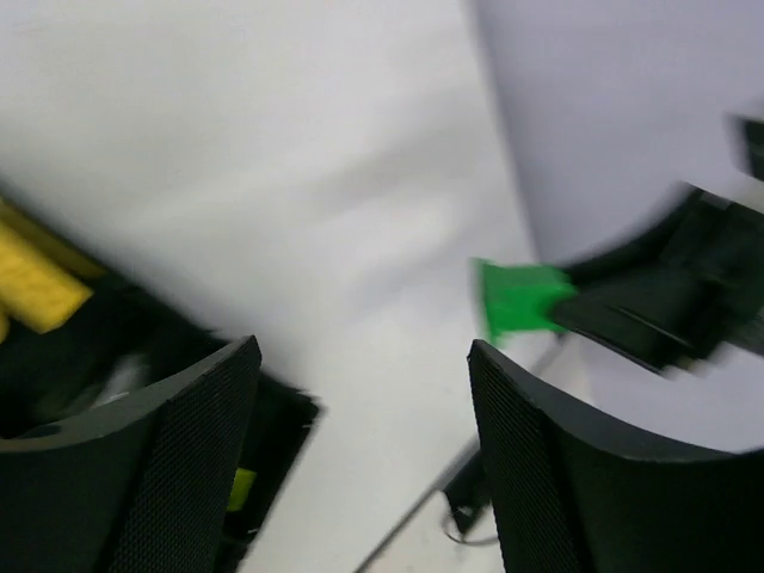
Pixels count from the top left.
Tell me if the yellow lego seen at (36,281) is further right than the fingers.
No
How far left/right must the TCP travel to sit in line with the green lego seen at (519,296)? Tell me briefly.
From here, 8.6 cm right.
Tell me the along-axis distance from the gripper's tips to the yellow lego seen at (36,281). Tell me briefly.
That'd be 10.8 cm.
